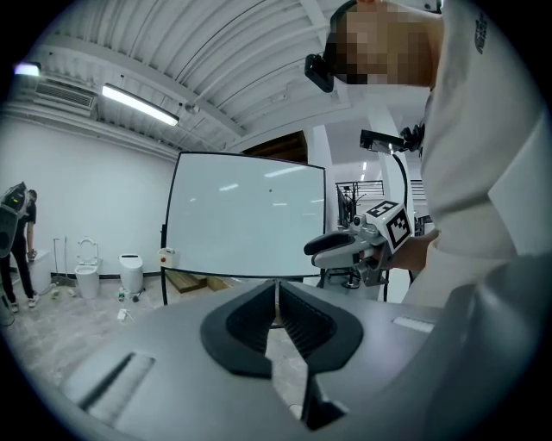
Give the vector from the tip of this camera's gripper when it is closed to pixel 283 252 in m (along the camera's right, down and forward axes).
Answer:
(0.046, 0.190, 0.807)

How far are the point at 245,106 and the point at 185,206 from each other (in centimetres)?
177.5

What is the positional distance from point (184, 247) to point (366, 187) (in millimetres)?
6522

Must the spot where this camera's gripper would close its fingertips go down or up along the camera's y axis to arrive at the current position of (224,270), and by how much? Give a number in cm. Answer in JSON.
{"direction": "down", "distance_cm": 29.9}

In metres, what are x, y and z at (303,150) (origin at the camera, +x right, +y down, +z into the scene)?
(0.511, -1.287, 2.239)

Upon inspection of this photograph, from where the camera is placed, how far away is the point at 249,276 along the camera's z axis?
0.86 m

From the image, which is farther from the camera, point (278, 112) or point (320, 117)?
point (278, 112)

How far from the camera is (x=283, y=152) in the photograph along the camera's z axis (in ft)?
7.90

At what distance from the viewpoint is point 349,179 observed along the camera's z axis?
5.08 metres

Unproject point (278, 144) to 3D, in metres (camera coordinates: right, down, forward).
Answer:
(0.044, -1.360, 2.171)

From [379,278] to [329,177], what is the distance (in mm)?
2558

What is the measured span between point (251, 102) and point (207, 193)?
1646 mm

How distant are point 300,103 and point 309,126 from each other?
379mm

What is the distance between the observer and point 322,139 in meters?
2.12

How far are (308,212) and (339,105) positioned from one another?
4.920 feet

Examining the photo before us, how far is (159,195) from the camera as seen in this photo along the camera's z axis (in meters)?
2.23

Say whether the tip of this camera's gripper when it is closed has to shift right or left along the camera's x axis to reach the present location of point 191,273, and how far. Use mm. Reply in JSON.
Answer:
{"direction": "left", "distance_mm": 600}

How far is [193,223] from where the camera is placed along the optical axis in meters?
0.82

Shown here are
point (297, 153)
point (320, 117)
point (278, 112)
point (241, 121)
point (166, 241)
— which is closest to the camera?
point (166, 241)

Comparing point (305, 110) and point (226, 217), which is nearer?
point (226, 217)

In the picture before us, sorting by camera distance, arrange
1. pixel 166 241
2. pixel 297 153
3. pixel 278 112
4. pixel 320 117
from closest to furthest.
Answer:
pixel 166 241, pixel 320 117, pixel 278 112, pixel 297 153

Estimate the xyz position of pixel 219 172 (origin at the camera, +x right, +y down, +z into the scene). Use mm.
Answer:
(-409, -339, 877)

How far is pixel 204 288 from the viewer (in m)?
2.06

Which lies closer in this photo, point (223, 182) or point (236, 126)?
point (223, 182)

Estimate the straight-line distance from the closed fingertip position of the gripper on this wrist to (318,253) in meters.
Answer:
0.12

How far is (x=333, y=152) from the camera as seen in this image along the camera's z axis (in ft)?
11.94

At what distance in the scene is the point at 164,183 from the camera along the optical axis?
91.06 inches
